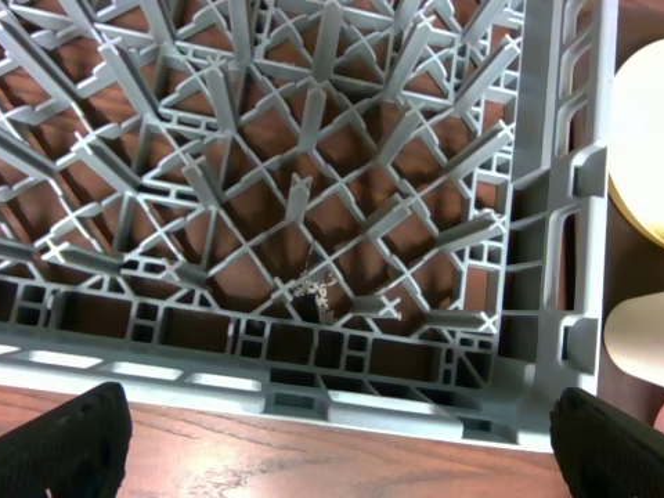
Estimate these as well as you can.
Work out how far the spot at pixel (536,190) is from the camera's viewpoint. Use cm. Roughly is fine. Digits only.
31
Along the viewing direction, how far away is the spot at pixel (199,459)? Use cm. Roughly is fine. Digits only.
29
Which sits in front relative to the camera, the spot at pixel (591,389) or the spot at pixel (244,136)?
spot at pixel (591,389)
